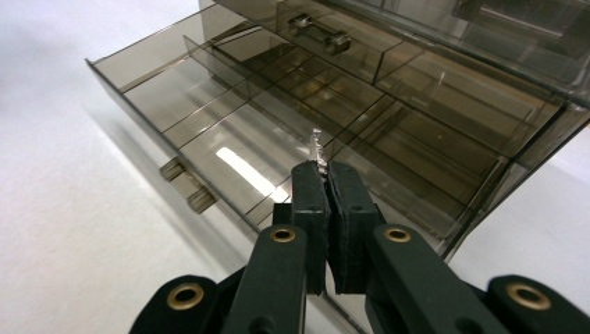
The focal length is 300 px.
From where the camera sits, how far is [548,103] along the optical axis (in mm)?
109

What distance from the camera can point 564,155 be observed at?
0.792 ft

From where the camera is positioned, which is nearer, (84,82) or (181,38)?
(181,38)

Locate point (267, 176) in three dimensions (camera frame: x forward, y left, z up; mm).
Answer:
(204, 18, -6)

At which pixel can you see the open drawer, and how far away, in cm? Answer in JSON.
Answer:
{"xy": [230, 139], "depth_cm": 22.4}

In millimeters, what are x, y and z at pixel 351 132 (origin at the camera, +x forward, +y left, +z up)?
(189, -36, 21)

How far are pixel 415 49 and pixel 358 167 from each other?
83mm

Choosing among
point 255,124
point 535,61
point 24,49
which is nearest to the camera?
point 535,61

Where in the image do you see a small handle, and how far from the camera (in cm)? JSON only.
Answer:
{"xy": [188, 188], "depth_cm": 14.8}

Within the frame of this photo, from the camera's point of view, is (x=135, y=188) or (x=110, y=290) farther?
(x=135, y=188)

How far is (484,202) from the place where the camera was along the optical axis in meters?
0.146

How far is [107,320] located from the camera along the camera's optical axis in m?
0.140

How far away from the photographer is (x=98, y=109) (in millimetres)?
235

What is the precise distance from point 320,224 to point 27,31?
0.390 m

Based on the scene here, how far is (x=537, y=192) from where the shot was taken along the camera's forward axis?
0.213 meters

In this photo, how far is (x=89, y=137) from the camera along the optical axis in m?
0.216

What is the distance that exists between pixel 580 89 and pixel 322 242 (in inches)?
4.35

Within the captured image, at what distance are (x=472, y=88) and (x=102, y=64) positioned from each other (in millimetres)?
207

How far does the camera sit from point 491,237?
0.186 metres
